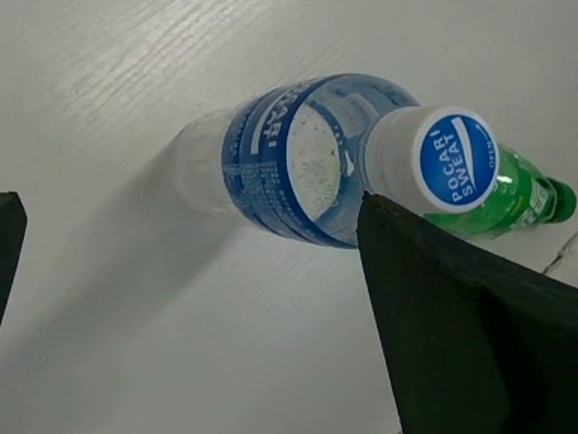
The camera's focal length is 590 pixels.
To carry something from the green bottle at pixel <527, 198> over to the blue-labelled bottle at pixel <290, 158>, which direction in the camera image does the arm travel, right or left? left
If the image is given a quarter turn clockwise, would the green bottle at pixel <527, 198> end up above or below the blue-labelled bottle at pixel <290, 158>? below
